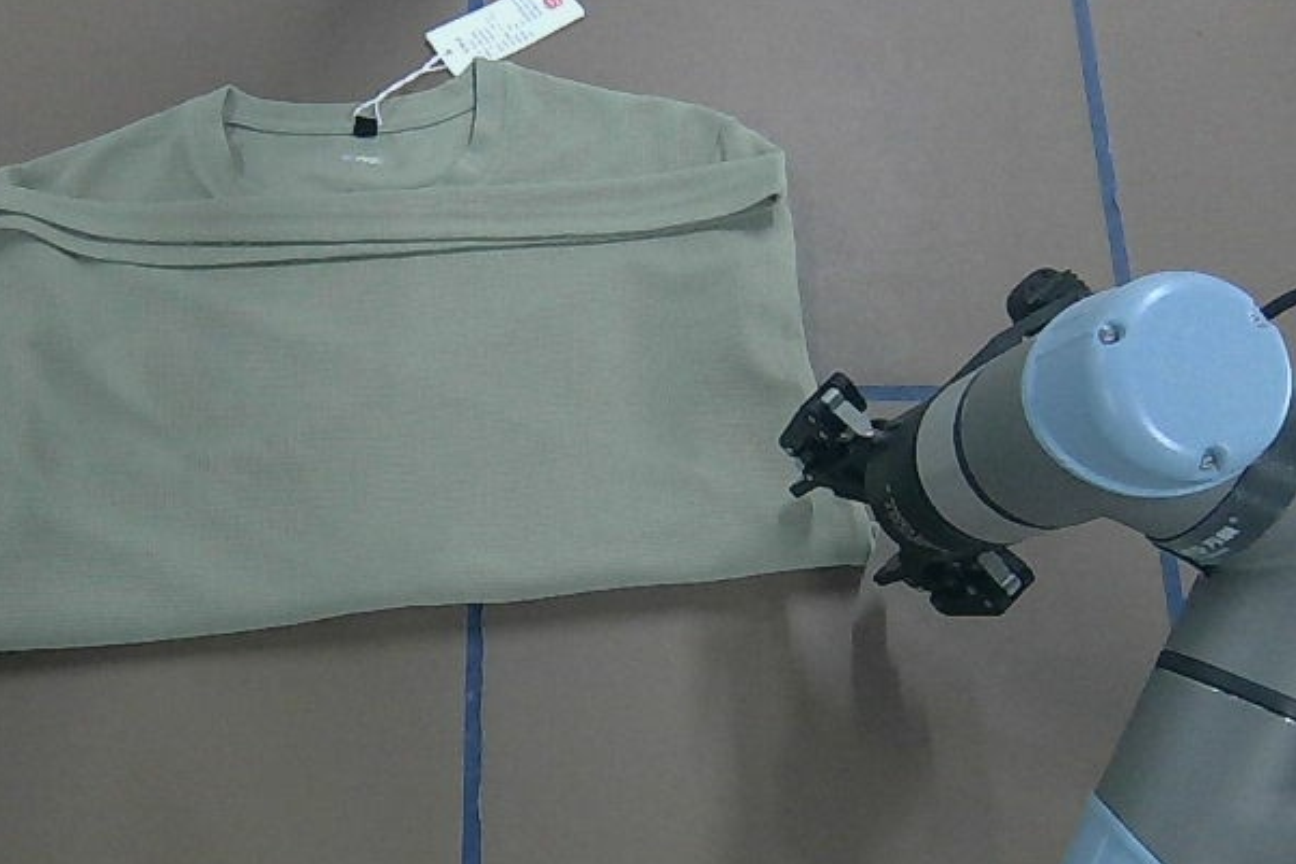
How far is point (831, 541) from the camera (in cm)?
84.0
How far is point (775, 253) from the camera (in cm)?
91.7
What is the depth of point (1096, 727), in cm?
82.8
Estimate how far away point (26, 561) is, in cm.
83.3
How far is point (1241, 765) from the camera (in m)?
0.543
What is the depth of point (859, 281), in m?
0.930
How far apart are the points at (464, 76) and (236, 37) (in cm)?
15.3
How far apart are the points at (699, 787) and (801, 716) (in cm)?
7.0
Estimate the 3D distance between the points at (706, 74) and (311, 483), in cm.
38.3
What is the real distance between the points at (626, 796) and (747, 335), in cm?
28.3
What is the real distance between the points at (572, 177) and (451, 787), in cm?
39.4
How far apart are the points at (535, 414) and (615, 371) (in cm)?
5.6
